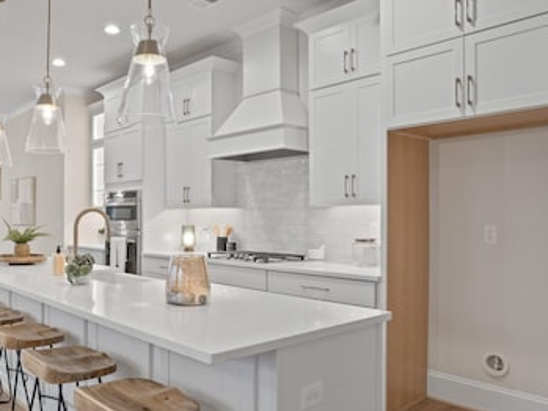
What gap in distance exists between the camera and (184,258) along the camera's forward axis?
216 cm

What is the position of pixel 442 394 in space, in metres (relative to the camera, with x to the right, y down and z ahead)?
(1.11, 1.29, 3.68)

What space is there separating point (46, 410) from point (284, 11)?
3328 millimetres

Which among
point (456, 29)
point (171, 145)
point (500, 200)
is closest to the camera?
point (456, 29)

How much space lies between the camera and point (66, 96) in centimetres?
614

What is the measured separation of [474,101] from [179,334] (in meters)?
2.08

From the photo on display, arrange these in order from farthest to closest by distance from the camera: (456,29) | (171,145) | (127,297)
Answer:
1. (171,145)
2. (456,29)
3. (127,297)

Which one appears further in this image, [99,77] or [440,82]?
[99,77]

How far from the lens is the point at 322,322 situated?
1875 mm

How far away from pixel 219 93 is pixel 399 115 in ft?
6.57

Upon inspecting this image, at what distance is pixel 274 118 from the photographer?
397cm

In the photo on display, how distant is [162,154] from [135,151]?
0.31 meters

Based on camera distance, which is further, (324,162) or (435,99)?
(324,162)

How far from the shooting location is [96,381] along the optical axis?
2.42m

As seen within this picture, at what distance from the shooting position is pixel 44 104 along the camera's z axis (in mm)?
2932

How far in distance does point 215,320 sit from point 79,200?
16.2 feet

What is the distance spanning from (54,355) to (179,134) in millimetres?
3085

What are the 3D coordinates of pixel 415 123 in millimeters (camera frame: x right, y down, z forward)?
(783, -468, 3125)

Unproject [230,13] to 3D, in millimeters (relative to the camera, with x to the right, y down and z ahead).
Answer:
(-369, -1546, 4173)

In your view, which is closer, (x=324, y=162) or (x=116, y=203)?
(x=324, y=162)

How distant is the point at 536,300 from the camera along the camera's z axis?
3381 mm

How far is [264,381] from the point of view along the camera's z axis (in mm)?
1670

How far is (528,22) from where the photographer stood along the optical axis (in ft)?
8.95
